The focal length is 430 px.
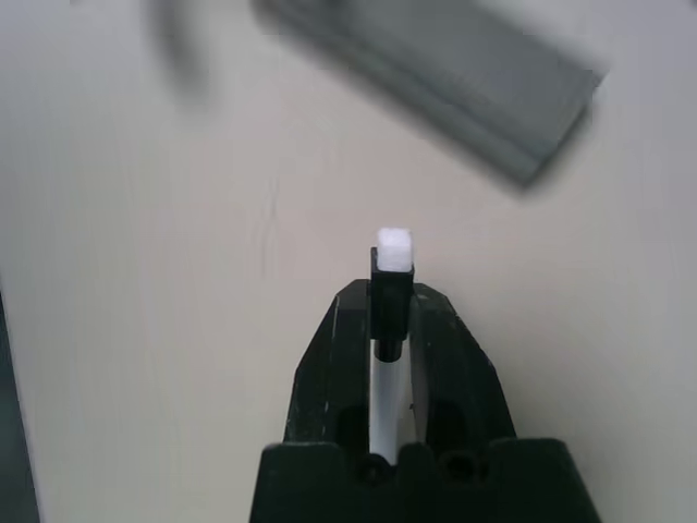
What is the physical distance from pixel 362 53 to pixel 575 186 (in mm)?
116

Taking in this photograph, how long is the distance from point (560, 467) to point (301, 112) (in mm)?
175

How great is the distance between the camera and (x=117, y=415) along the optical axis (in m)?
0.178

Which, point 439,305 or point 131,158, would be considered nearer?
point 439,305

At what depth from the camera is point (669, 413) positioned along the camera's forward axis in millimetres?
179

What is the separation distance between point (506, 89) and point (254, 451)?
17.8 centimetres

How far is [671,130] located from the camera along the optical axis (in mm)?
196

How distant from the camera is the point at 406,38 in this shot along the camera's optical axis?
18.0 cm

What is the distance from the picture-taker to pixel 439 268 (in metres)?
0.187

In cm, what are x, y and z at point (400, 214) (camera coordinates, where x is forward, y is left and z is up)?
(19.1, -2.5, 2.2)

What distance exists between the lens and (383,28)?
18.4cm

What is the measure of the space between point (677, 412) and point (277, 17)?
9.84 inches

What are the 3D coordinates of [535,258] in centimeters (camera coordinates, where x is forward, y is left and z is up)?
(18.8, -8.4, 0.2)

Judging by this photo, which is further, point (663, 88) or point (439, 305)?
point (663, 88)

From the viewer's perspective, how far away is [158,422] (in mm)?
178

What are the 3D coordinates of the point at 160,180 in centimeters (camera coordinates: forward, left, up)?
(19.2, 8.2, 3.7)

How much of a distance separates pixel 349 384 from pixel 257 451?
4.43 inches

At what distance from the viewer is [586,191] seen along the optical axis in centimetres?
19.2

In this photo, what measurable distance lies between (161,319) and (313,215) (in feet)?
0.260

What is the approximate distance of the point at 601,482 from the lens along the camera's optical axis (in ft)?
0.574
